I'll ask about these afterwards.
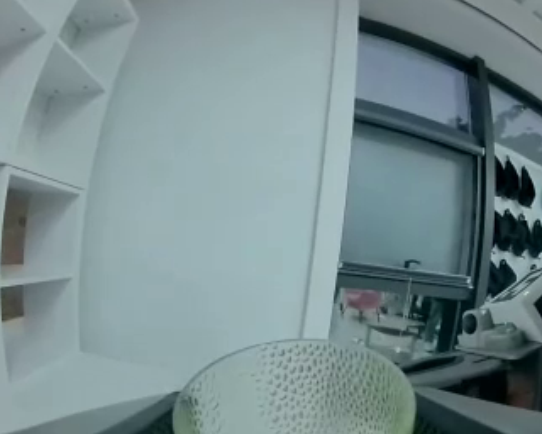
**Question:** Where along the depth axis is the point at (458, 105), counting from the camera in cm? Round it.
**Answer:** about 139 cm

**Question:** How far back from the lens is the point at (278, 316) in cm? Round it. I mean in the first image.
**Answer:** about 82 cm

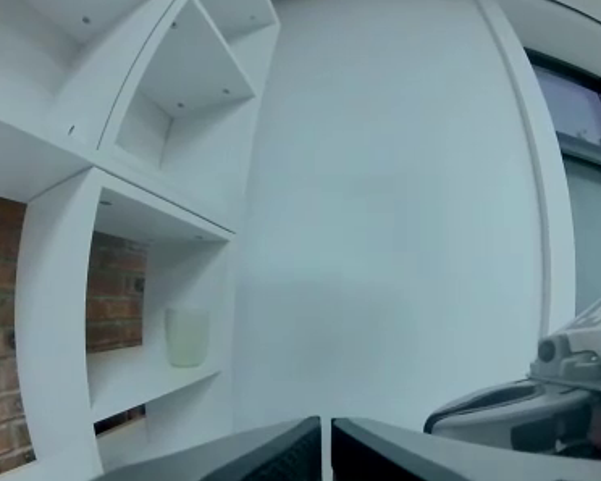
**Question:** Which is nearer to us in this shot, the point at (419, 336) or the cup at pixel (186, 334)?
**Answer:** the cup at pixel (186, 334)

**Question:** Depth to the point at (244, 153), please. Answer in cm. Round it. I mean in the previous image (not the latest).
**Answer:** about 90 cm

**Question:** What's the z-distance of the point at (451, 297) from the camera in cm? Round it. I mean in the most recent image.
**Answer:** about 49 cm

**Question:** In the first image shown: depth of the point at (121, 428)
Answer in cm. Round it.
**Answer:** about 5 cm

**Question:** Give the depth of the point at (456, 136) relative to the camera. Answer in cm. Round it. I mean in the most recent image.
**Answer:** about 59 cm

